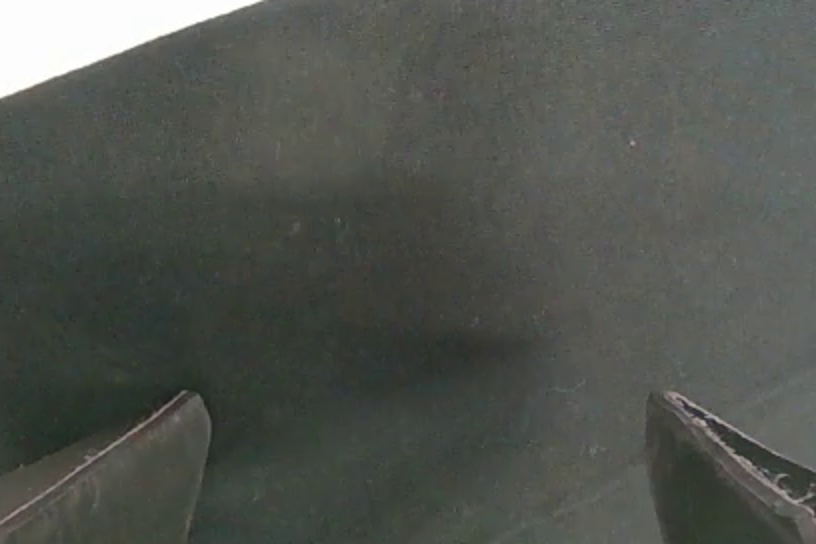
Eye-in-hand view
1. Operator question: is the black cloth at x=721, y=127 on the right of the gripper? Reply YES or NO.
YES
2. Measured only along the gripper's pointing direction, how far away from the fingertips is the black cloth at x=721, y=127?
2.3 inches ahead.
